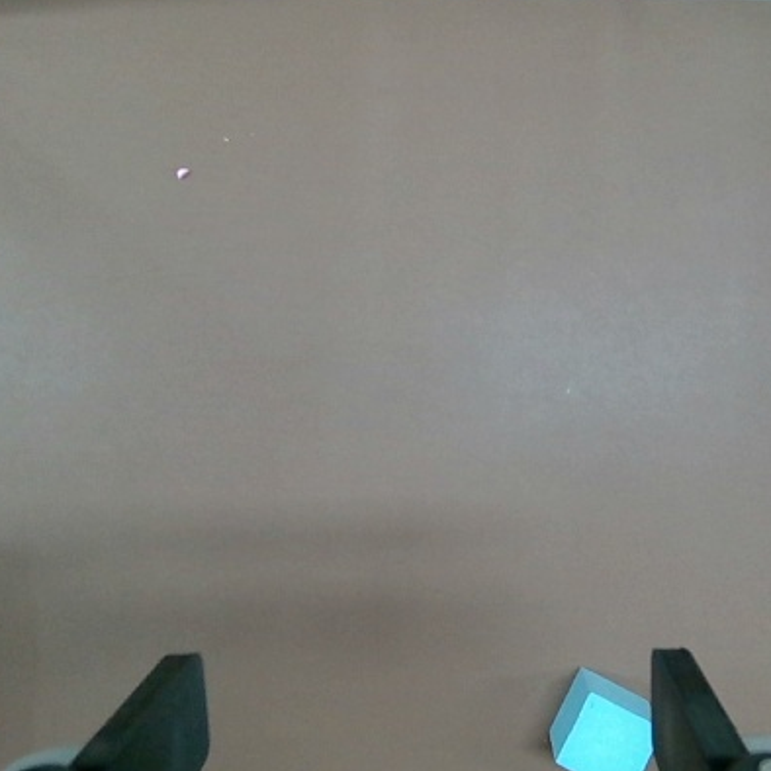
offset fingertips→the light-blue cubes located at <603, 734>, gripper frame, all three axes
Report lengths in mm. 104 millimetres right, then 238 millimetres down, then 359 millimetres forward
